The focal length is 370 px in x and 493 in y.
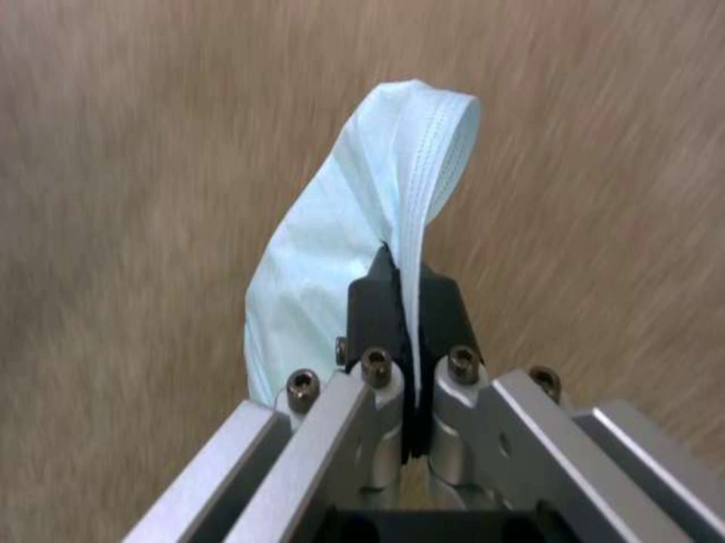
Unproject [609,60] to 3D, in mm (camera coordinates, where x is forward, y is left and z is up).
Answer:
(217, -147, 94)

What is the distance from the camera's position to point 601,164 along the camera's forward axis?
7.70 inches

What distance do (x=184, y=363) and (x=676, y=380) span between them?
22.6 cm

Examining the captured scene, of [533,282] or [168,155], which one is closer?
[533,282]

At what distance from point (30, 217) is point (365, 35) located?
0.713 ft

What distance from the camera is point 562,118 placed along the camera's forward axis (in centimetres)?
20.7

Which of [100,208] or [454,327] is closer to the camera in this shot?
[454,327]

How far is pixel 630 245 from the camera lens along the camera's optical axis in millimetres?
180

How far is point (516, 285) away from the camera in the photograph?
7.01 inches

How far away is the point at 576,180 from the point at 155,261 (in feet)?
0.749

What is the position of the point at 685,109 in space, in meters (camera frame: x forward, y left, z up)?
(0.203, -0.180, 0.068)

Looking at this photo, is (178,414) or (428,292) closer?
(428,292)

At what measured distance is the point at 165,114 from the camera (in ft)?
0.753

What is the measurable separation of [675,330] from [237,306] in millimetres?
208

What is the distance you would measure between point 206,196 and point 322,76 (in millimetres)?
90

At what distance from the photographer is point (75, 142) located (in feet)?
0.746

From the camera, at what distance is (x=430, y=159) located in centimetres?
11.1

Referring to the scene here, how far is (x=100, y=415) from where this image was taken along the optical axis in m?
0.174

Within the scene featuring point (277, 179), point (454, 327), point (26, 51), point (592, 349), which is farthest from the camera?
point (26, 51)

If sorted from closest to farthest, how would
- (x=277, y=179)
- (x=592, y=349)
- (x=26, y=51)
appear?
1. (x=592, y=349)
2. (x=277, y=179)
3. (x=26, y=51)

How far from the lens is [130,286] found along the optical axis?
0.636ft

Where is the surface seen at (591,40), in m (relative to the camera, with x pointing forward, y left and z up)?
(0.223, -0.140, 0.106)

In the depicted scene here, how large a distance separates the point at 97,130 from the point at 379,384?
23.8cm
